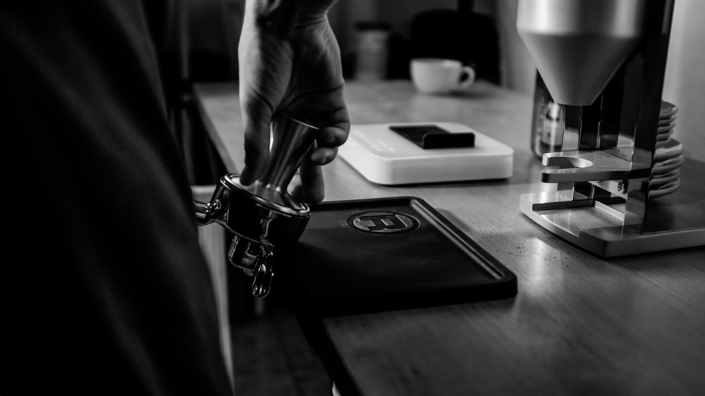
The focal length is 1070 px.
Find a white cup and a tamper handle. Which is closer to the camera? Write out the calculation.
White cup: at (440, 75), depth ≈ 165.2 cm
Tamper handle: at (287, 151), depth ≈ 77.8 cm
Depths: 77.8 < 165.2
Answer: tamper handle
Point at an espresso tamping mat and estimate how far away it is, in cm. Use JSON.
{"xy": [389, 260], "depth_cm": 78.7}
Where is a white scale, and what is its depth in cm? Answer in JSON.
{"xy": [420, 161], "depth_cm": 103.1}
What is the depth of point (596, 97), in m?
0.855
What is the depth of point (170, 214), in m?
0.663
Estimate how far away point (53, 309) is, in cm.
63.3
